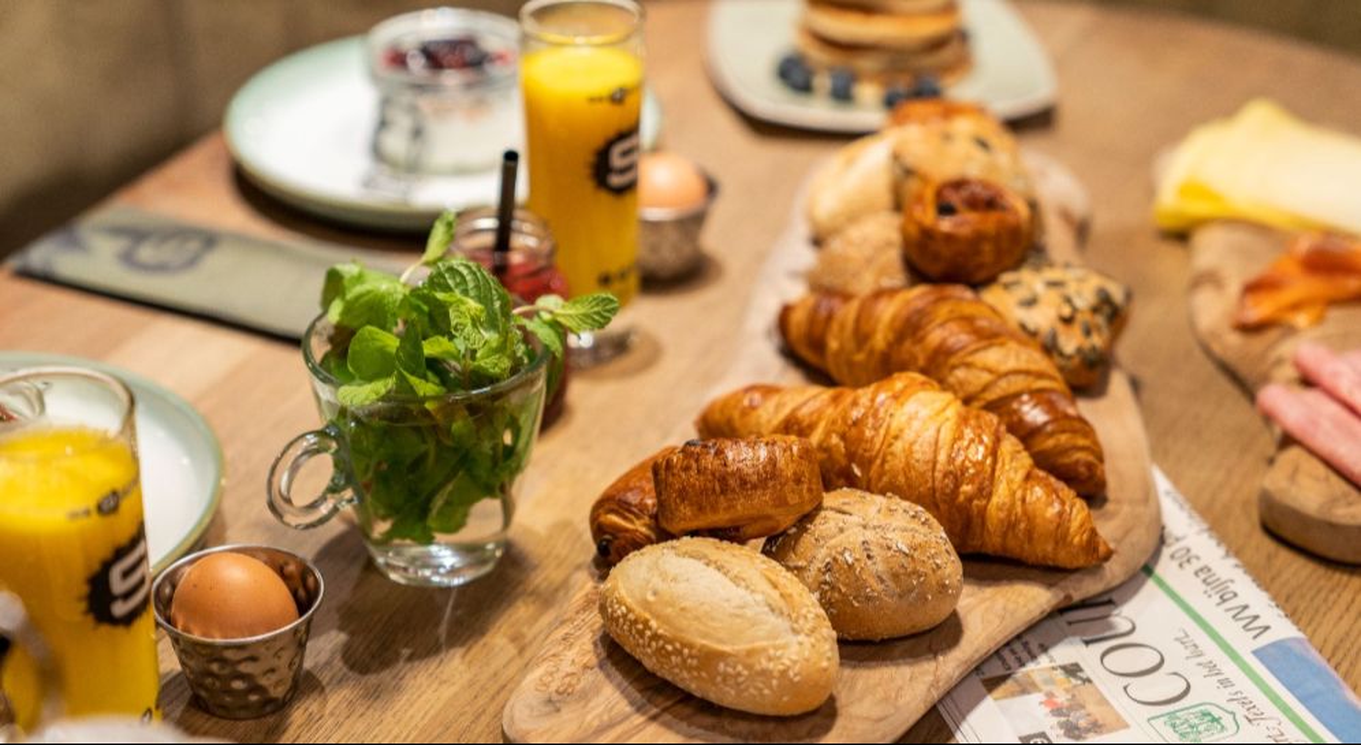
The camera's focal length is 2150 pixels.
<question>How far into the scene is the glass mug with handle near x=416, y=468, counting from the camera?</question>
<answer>About 89.7 centimeters</answer>
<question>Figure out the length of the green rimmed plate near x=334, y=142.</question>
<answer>About 26.8 centimeters</answer>
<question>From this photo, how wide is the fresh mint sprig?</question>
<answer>About 9.0 centimeters</answer>
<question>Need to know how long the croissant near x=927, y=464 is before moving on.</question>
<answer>About 17.3 centimeters</answer>
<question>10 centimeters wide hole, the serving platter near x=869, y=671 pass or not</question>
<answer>No</answer>
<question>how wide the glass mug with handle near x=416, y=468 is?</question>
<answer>About 10.4 centimeters</answer>
